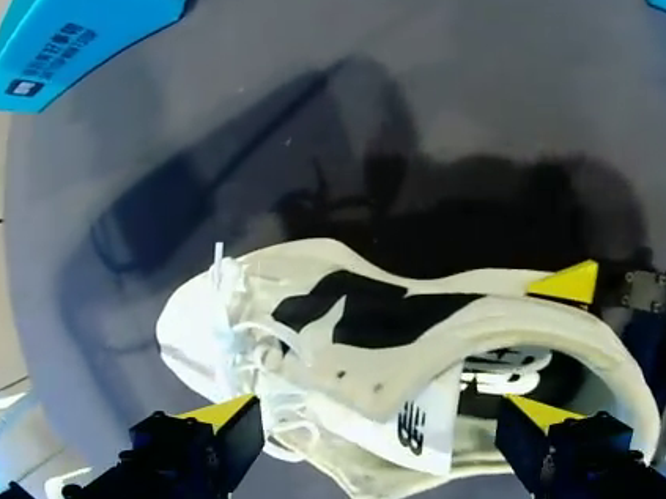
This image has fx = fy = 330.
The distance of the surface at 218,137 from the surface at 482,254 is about 20.4 cm.
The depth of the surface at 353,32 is 19.5 cm.
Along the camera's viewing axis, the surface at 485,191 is 18.2 cm out.
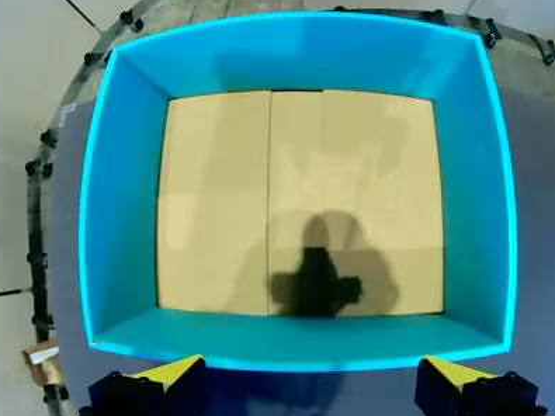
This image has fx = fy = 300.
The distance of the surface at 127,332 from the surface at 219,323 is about 10.0 cm.
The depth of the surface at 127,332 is 24.0 cm.
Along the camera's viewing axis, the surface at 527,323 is 28.6 cm out.
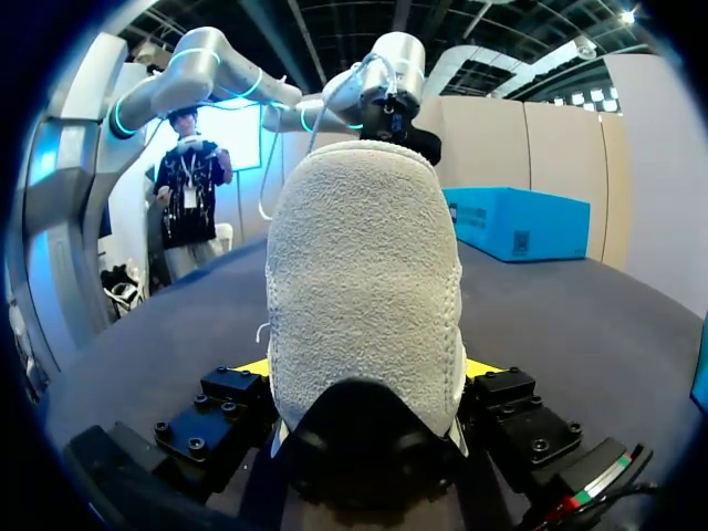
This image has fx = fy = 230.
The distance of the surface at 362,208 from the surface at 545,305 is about 26.5 cm.
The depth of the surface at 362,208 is 7.0 cm.
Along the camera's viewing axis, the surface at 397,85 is 23.7 cm out.
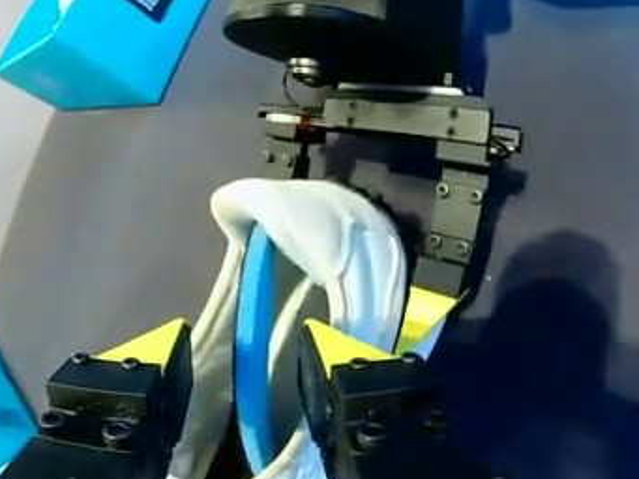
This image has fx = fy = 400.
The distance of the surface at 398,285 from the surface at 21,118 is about 158.1 cm.
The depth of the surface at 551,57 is 19.8 cm.
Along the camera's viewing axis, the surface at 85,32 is 27.9 cm out.
